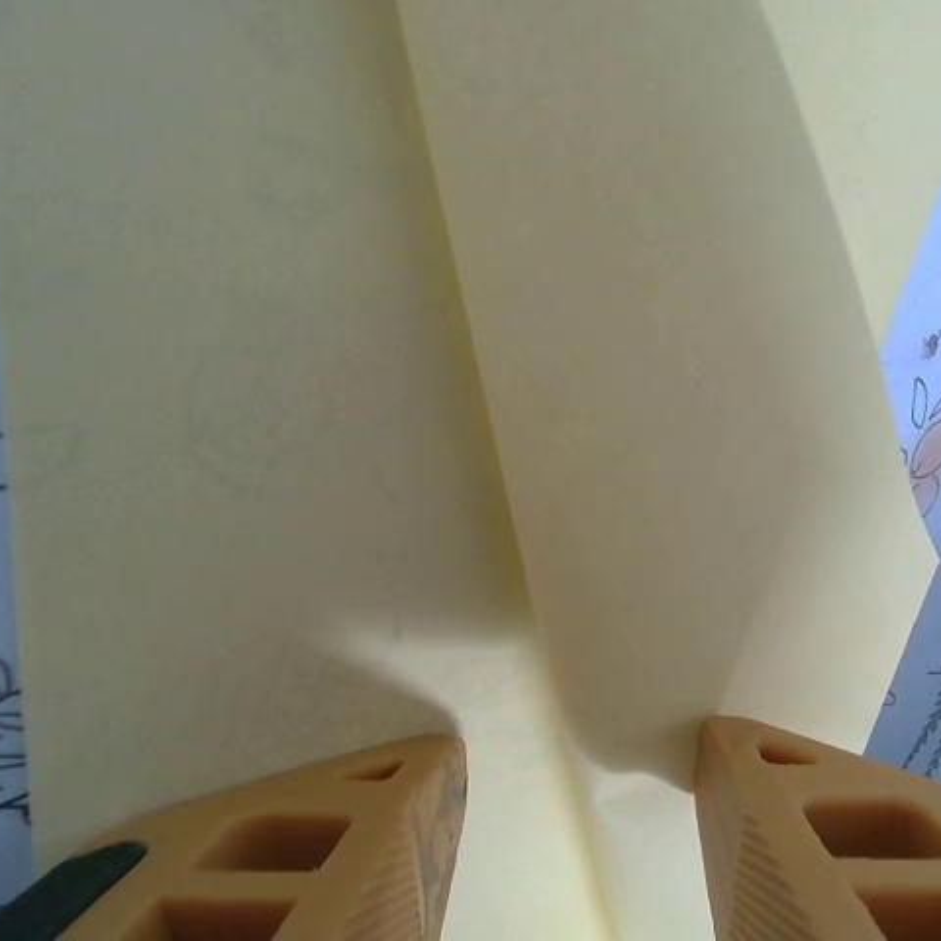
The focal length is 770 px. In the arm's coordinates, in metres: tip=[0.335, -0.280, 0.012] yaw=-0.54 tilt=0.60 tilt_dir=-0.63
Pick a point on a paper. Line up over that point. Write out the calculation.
Paper: pixel (330, 295)
Going straight down, the gripper lands at: (543, 725)
Offset right in the image ≈ -0.019 m
Offset up in the image ≈ 0.059 m
Image right, in the arm's axes = (cos(yaw), sin(yaw)) = (cos(-0.54), sin(-0.54)) = (0.858, -0.514)
Image up, in the arm's axes = (-sin(yaw), cos(yaw)) = (0.514, 0.858)
Move = offset right * image right + offset up * image up = -0.019 * (0.858, -0.514) + 0.059 * (0.514, 0.858) = (0.014, 0.060) m
New position = tip + move = (0.335, -0.280) + (0.014, 0.060) = (0.349, -0.220) m
Length of the move = sqrt(0.014^2 + 0.060^2) = 0.062 m
Lined up before the move (within 0.02 m)? 0.062 >= 0.02, so no
